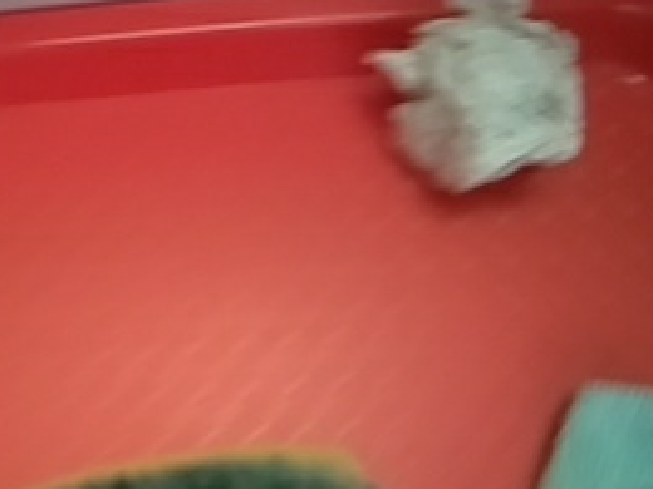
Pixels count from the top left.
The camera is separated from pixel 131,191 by 21.0 cm.
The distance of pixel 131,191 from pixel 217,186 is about 2.2 cm.
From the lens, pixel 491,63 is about 19.9 cm away.
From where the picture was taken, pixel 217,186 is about 21.4 cm away.
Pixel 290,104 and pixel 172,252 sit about 5.1 cm from each other.
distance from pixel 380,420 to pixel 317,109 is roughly 8.3 cm
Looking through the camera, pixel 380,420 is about 20.4 cm away.
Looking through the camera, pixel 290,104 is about 22.5 cm away.
